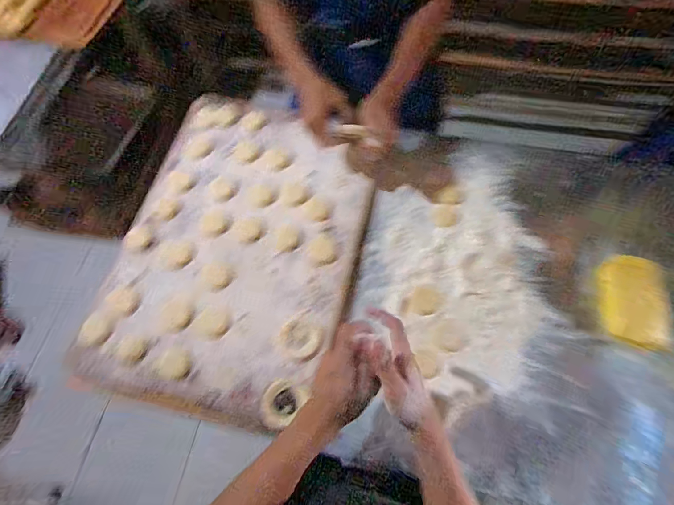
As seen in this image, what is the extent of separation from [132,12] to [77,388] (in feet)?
2.26

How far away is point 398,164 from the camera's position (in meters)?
0.71

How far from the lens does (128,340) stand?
575 millimetres

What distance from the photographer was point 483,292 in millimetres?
606

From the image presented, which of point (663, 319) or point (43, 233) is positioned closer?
point (663, 319)

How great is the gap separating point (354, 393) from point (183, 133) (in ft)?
2.12

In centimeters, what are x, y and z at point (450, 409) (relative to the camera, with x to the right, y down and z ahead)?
(17.4, 24.2, 53.4)

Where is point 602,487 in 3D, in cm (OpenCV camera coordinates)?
(37.4, 33.2, 49.1)

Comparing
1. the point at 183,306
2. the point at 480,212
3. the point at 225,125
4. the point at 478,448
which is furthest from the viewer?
the point at 225,125

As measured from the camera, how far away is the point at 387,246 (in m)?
0.65

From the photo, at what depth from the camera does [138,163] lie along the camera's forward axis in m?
0.74

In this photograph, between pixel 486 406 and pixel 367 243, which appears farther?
pixel 367 243

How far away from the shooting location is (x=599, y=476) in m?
0.50

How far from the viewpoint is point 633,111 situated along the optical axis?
665 mm

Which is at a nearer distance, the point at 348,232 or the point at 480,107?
the point at 348,232

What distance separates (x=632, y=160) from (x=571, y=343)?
390mm

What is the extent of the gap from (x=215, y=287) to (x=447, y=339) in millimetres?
410

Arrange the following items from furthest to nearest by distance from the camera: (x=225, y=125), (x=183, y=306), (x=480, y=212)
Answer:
(x=225, y=125)
(x=480, y=212)
(x=183, y=306)

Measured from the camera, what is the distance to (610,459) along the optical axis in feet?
1.65

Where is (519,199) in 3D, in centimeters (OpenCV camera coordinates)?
(36.2, -10.6, 68.9)

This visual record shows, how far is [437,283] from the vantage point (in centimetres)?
62.0

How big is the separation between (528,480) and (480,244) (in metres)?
0.37

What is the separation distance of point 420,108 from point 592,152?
1.179ft
